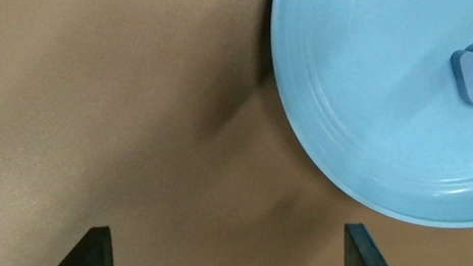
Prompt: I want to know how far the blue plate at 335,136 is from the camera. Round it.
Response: 19 cm.

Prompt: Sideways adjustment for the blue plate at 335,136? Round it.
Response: Right 5 cm.

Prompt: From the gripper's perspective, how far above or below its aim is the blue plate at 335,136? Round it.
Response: Up 3 cm.

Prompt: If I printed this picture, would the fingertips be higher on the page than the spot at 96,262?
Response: Yes.

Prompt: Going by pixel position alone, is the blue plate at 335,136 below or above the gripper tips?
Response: Above.

